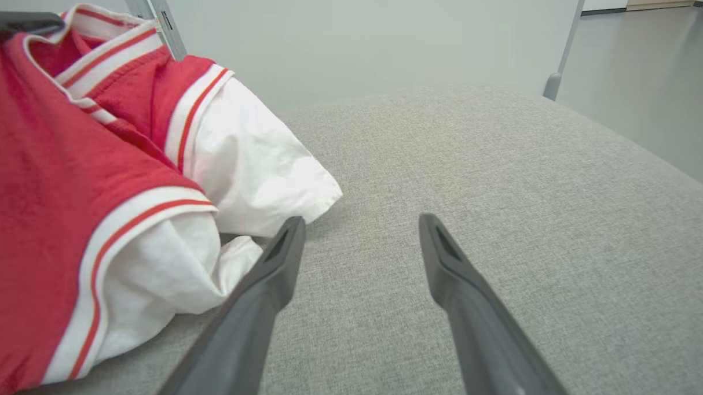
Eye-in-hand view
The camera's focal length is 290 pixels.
How far from the camera would you say the white sleeve seen at (252, 162) is?
about 19.1 cm

closer one? the surface at (575, 323) / the surface at (601, 390)
the surface at (601, 390)

depth of the surface at (138, 392)
about 14.8 cm

How far from the camera would you say the surface at (343, 262) is?
about 19.7 cm

How far away does the surface at (494, 181) sit from the point where this was shot?
about 24.9 cm

delta depth the surface at (319, 179) vs the surface at (268, 270)?
about 12.6 cm

